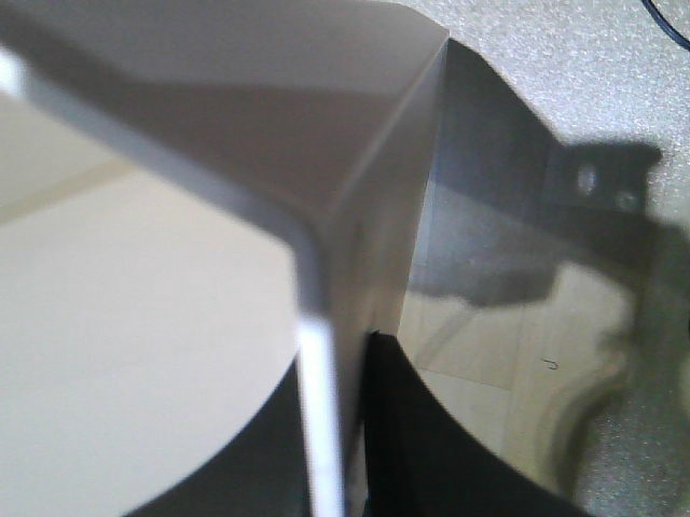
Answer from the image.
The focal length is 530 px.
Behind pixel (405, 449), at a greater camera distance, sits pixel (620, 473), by 52 centimeters.
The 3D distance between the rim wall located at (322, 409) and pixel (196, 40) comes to 7 centimeters.
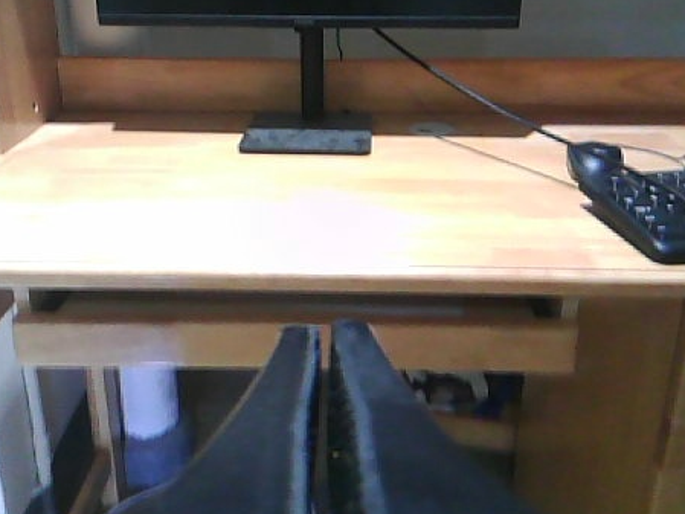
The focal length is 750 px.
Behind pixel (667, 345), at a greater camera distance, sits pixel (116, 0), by 17 centimeters.
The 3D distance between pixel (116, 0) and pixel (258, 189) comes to 33 centimeters.
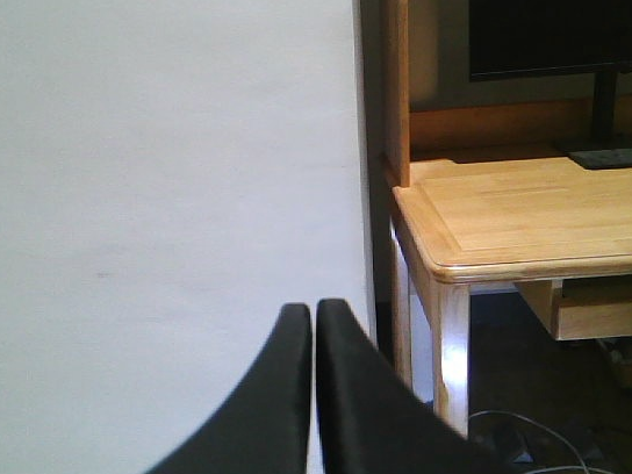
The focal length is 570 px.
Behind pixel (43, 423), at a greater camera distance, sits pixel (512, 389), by 48 centimeters.
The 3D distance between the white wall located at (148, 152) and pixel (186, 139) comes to 6 centimeters.
